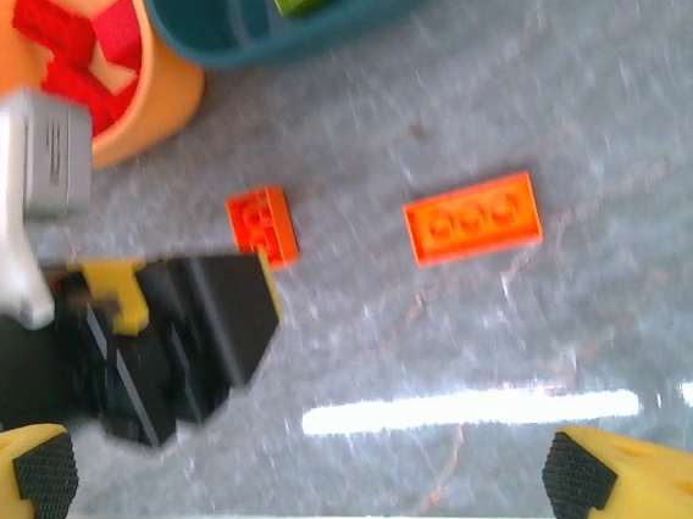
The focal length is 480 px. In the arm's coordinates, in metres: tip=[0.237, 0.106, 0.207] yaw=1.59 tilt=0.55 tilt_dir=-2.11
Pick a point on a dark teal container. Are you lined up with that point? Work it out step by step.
Dark teal container: pixel (220, 22)
Going straight down, the gripper lands at: (471, 278)
Error right in the image ≈ -0.150 m
Error up in the image ≈ 0.149 m
Image right, in the arm's axes = (cos(yaw), sin(yaw)) = (cos(1.59), sin(1.59)) = (-0.019, 1.000)
Image up, in the arm's axes = (-sin(yaw), cos(yaw)) = (-1.000, -0.019)
Move = error right * image right + error up * image up = -0.150 * (-0.019, 1.000) + 0.149 * (-1.000, -0.019) = (-0.146, -0.153) m
New position = tip + move = (0.237, 0.106) + (-0.146, -0.153) = (0.091, -0.047) m
Distance to move = sqrt((-0.146)^2 + (-0.153)^2) = 0.211 m
Lined up (within 0.02 m)? 0.211 >= 0.02, so no
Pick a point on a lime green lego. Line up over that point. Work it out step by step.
Lime green lego: pixel (300, 3)
Going straight down, the gripper lands at: (471, 278)
Error right in the image ≈ -0.090 m
Error up in the image ≈ 0.148 m
Image right, in the arm's axes = (cos(yaw), sin(yaw)) = (cos(1.59), sin(1.59)) = (-0.019, 1.000)
Image up, in the arm's axes = (-sin(yaw), cos(yaw)) = (-1.000, -0.019)
Move = error right * image right + error up * image up = -0.090 * (-0.019, 1.000) + 0.148 * (-1.000, -0.019) = (-0.146, -0.093) m
New position = tip + move = (0.237, 0.106) + (-0.146, -0.093) = (0.091, 0.013) m
Distance to move = sqrt((-0.146)^2 + (-0.093)^2) = 0.173 m
Lined up before moving (within 0.02 m)? 0.173 >= 0.02, so no
